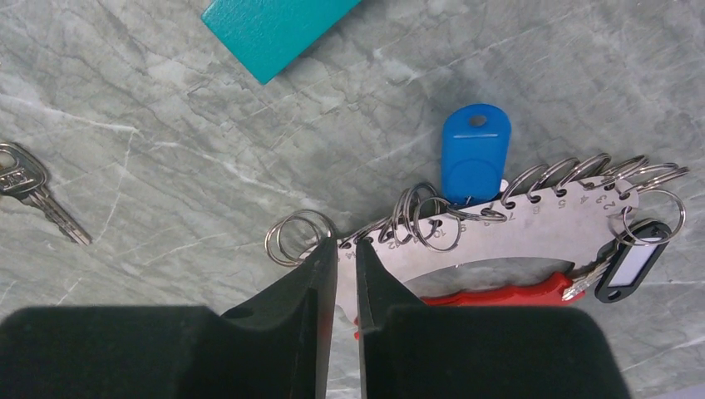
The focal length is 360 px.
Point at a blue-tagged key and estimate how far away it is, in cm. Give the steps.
Pixel: (478, 126)
Endpoints: (442, 152), (506, 155)
Size in the image = √((506 - 442)² + (155 - 152)²) = 64 px
Real size ≈ 2.2 cm
Distance = focal length × real size / size in the image = 360 × 2.2 / 64 = 12.4 cm
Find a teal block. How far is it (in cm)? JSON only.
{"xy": [265, 29], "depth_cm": 10.2}
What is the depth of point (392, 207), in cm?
15.5
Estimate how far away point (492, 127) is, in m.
0.12
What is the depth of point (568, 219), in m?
0.15
